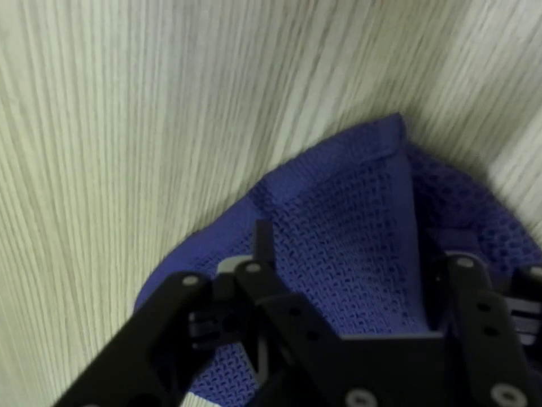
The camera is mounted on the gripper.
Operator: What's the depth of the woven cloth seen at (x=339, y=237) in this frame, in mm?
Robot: around 171 mm
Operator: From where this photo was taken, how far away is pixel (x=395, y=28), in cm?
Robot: around 14.2 cm
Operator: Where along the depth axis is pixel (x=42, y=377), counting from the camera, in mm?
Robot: around 406 mm
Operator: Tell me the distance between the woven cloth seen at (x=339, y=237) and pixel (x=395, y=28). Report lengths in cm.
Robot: around 8.1 cm
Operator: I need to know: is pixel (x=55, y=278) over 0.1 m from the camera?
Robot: yes
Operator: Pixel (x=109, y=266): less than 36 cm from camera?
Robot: yes
